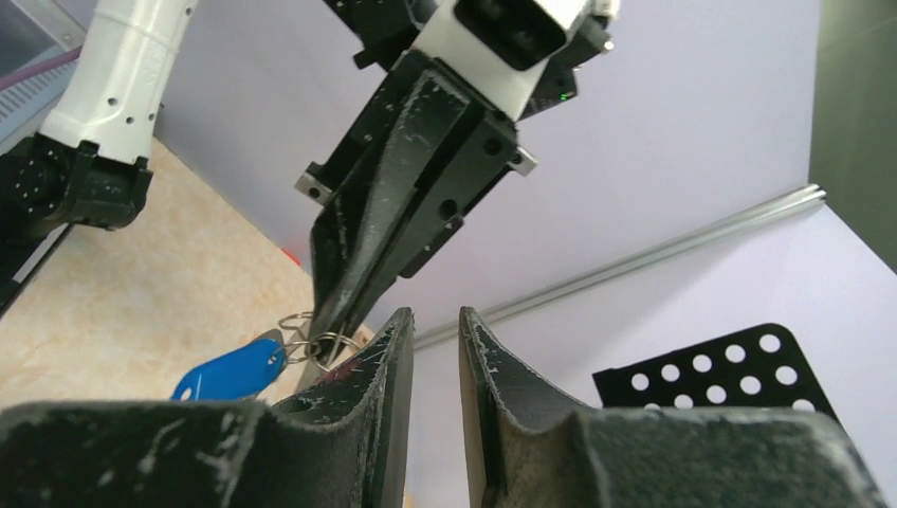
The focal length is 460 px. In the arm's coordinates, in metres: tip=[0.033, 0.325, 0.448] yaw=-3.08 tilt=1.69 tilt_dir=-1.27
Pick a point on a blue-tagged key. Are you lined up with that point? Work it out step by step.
Blue-tagged key: at (238, 375)
Spot straight below the gripper: (243, 394)
Error right in the picture ≈ -0.004 m
Error up in the picture ≈ 0.007 m
Picture right, in the arm's axes = (cos(yaw), sin(yaw)) = (cos(-3.08), sin(-3.08)) = (-0.998, -0.062)
Picture up, in the arm's axes = (-sin(yaw), cos(yaw)) = (0.062, -0.998)
Move = error right × picture right + error up × picture up = -0.004 × (-0.998, -0.062) + 0.007 × (0.062, -0.998) = (0.004, -0.007) m
Goal = tip + move = (0.033, 0.325) + (0.004, -0.007) = (0.037, 0.318) m
Distance to move = √(0.004² + (-0.007)²) = 0.008 m
Lined up (within 0.02 m)? 0.008 < 0.02, so yes
